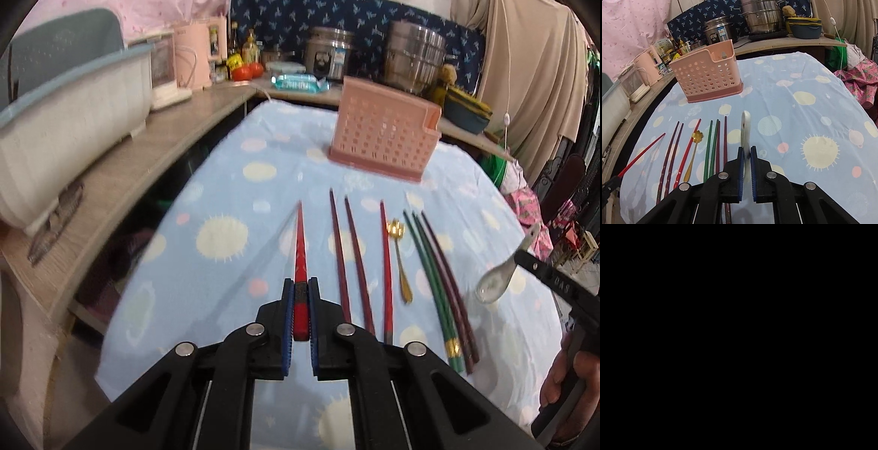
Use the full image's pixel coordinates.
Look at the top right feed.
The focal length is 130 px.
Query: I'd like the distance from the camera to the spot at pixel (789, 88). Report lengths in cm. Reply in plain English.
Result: It's about 31 cm away.
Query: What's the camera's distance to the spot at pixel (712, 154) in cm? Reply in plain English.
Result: It's 22 cm away.
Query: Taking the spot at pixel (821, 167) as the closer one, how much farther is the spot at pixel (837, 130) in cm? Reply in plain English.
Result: 3 cm, approximately.
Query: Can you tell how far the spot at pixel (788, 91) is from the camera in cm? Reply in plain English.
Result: 30 cm, roughly.
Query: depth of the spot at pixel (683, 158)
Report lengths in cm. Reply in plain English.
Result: It's roughly 23 cm from the lens.
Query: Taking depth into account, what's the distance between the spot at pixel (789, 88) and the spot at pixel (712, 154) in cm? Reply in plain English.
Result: ~25 cm
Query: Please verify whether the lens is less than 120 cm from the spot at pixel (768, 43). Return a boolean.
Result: True
